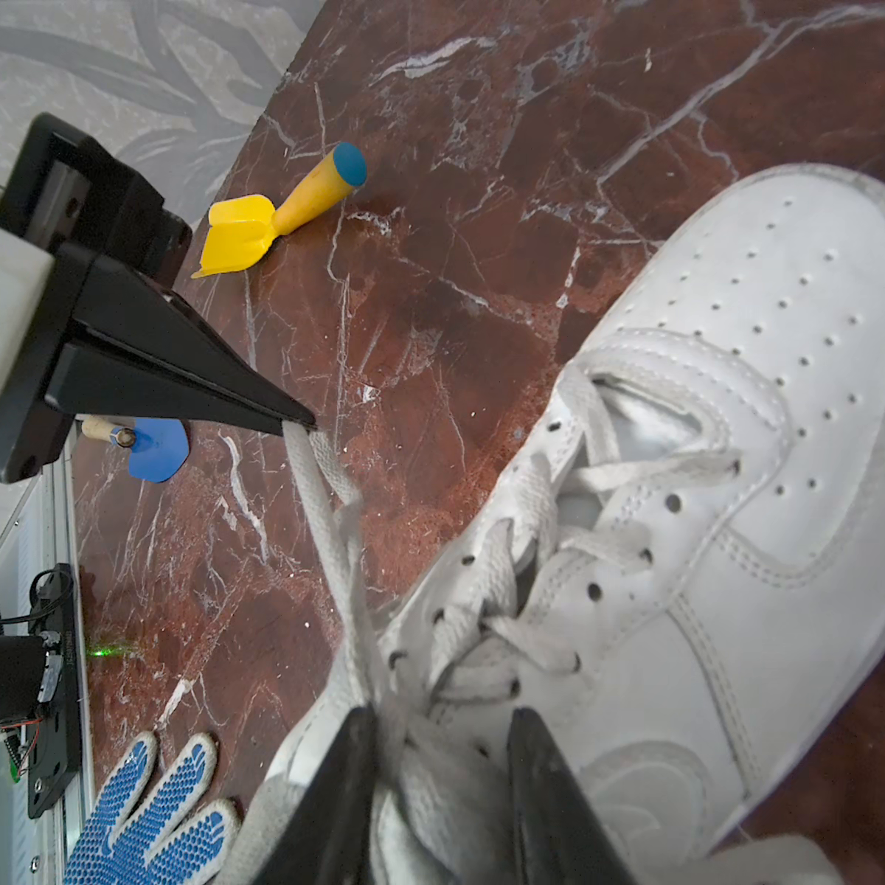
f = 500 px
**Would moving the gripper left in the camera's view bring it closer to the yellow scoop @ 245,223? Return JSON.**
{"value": "yes"}

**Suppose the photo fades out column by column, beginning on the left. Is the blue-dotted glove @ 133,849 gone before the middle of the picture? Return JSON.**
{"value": "yes"}

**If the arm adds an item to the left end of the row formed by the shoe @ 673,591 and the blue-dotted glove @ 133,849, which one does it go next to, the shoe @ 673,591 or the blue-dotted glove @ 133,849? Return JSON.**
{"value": "the blue-dotted glove"}

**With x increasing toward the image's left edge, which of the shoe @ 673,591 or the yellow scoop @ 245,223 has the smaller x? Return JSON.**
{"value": "the shoe"}

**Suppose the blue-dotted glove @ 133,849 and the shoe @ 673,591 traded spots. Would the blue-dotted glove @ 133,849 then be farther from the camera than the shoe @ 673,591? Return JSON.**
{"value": "no"}

